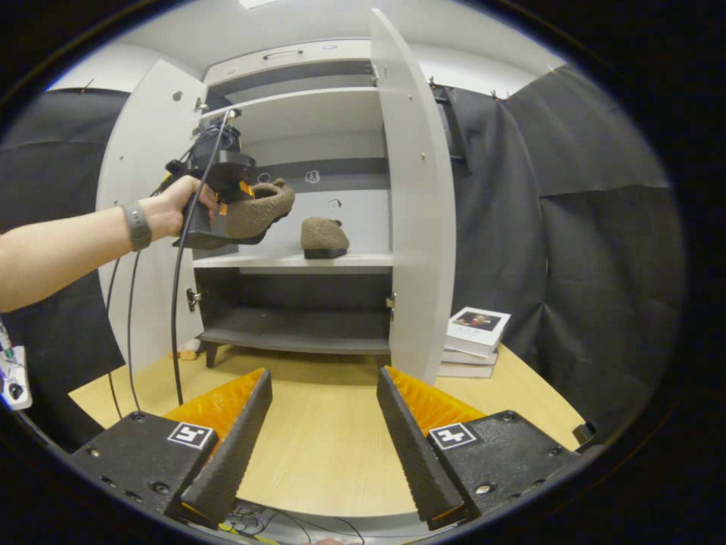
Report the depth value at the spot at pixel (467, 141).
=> 34.9 inches.
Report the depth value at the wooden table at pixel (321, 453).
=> 11.1 inches.
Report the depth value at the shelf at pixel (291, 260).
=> 17.9 inches.
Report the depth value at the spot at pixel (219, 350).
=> 23.4 inches.
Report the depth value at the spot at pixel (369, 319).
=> 24.6 inches.
